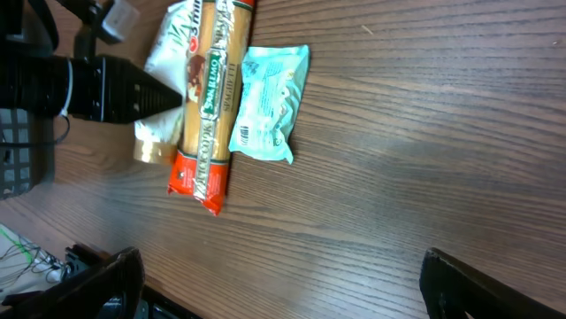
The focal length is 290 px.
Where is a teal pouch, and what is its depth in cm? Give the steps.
Position in the image: (274, 66)
Opposite edges: (260, 159), (278, 47)
Size in pixels = √((278 - 260)² + (159 - 47)²) = 113 px
Physical size ≈ 12.7 cm
Distance = focal length · physical size / size in pixels = 290 · 12.7 / 113 = 32.6 cm
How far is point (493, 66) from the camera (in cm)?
24.0
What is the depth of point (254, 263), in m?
0.377
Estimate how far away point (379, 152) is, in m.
0.290
